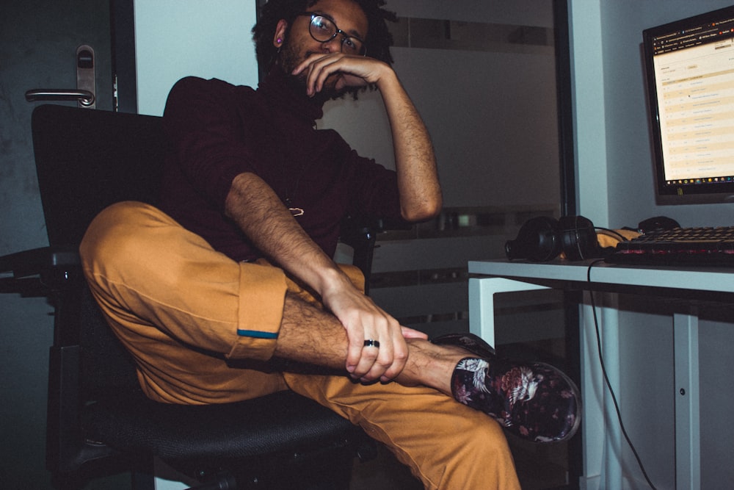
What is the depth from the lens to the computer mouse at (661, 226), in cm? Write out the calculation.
Opposite edges: (637, 229), (678, 222)
Real span across the view ~ 11.0 cm
Apparent span = sqrt((678 - 637)**2 + (229 - 222)**2) = 42 px
Focal length ~ 520 px
Distance from the camera = focal length * real span / apparent span = 520 * 11.0 / 42 = 136.2 cm
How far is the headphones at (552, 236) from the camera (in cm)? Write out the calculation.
Opposite edges: (505, 244), (598, 243)
Real span across the view ~ 21.6 cm
Apparent span = sqrt((598 - 505)**2 + (244 - 243)**2) = 93 px
Distance from the camera = focal length * real span / apparent span = 520 * 21.6 / 93 = 120.8 cm
